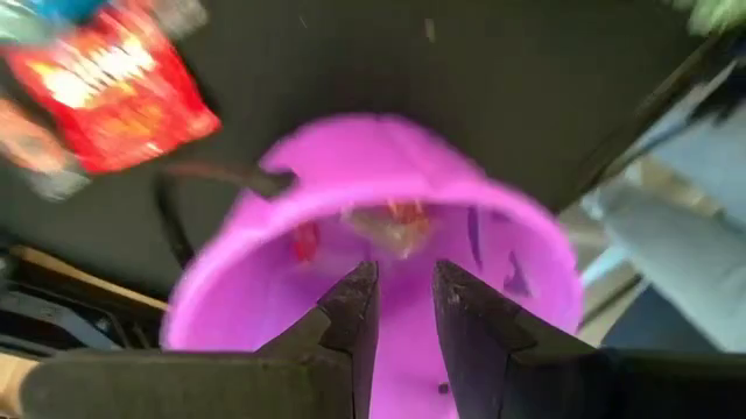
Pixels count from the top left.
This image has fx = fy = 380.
Question: In its own camera frame, must the tool tip rise or drop to point straight at the red pack at <107, 79>?
A. down
B. up
Answer: B

Question: What lateral offset separates the red pack at <107, 79> from the gripper's fingertips?
A. right by 16 cm
B. left by 16 cm
Answer: B

Question: How far must you still advance to be level with the red pack at <107, 79>?
A. 21 cm
B. 12 cm
C. 35 cm
Answer: B

